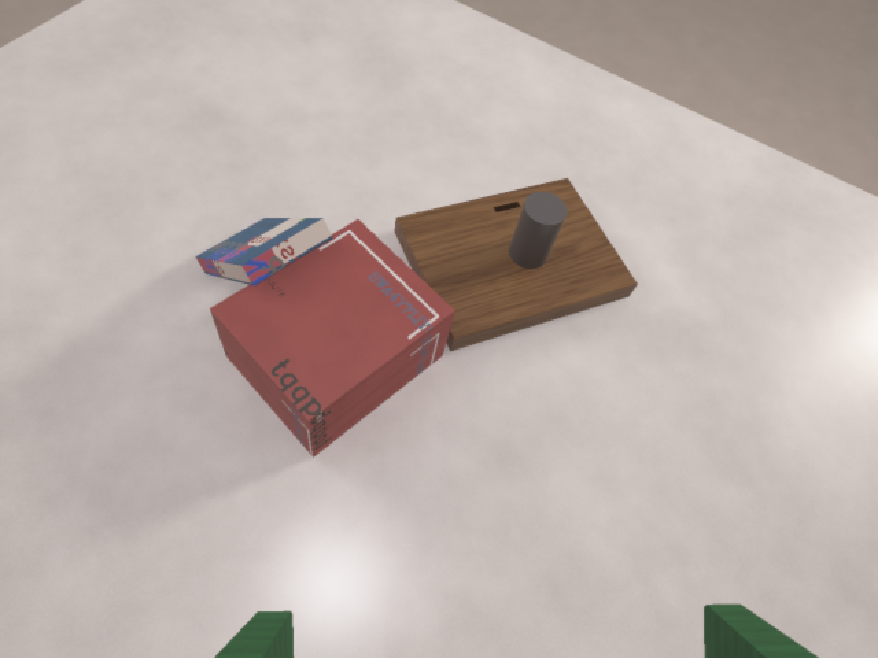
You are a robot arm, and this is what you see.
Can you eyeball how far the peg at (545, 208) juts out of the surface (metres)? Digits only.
0.039
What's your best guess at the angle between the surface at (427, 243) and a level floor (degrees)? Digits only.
0
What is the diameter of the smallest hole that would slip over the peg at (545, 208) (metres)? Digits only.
0.023
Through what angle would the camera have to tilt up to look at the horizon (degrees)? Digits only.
58
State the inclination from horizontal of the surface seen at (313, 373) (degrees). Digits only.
0
